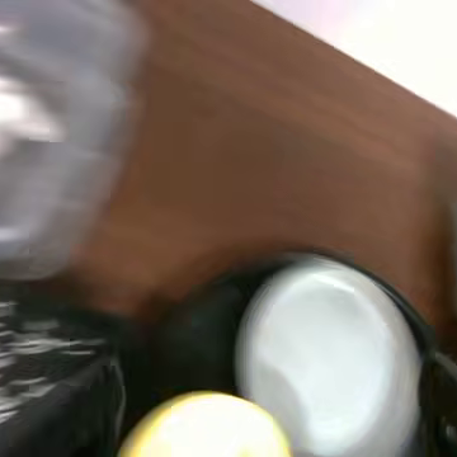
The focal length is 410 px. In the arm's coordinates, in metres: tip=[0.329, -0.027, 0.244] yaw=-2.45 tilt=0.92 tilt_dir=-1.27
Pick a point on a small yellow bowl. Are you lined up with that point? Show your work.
Small yellow bowl: pixel (206, 424)
Going straight down, the gripper lands at: (118, 384)
Error right in the image ~ 0.056 m
Error up in the image ~ -0.025 m
Image right, in the arm's axes = (cos(yaw), sin(yaw)) = (cos(-2.45), sin(-2.45)) = (-0.770, -0.638)
Image up, in the arm's axes = (-sin(yaw), cos(yaw)) = (0.638, -0.770)
Move = error right * image right + error up * image up = 0.056 * (-0.770, -0.638) + (-0.025) * (0.638, -0.770) = (-0.059, -0.016) m
Goal = tip + move = (0.329, -0.027) + (-0.059, -0.016) = (0.270, -0.043) m
Length of the move = sqrt((-0.059)**2 + (-0.016)**2) = 0.061 m
Lined up (within 0.02 m)? 0.061 >= 0.02, so no
